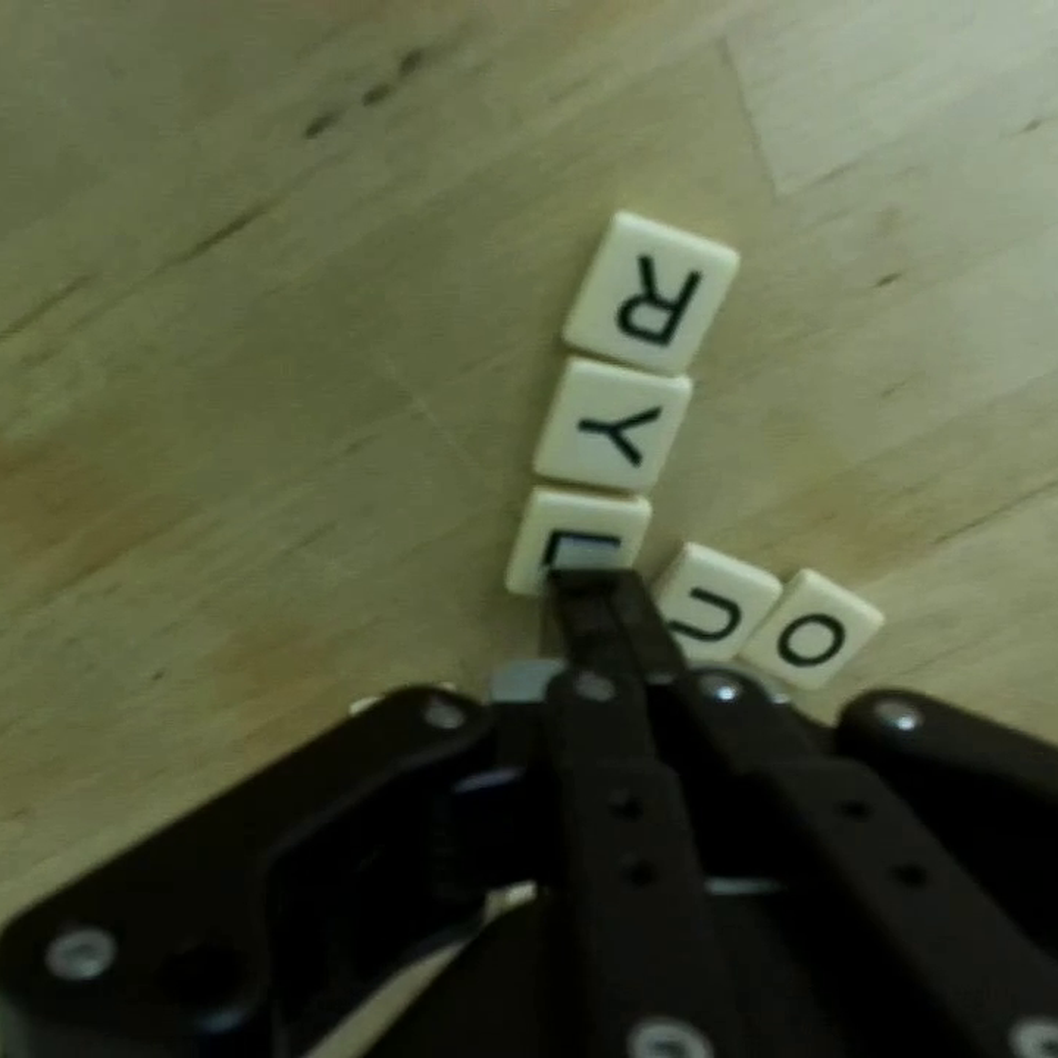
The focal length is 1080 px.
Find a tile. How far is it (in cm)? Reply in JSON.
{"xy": [656, 284], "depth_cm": 14.4}
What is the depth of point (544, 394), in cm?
15.7
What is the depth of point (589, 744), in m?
0.112
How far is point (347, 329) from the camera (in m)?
0.149
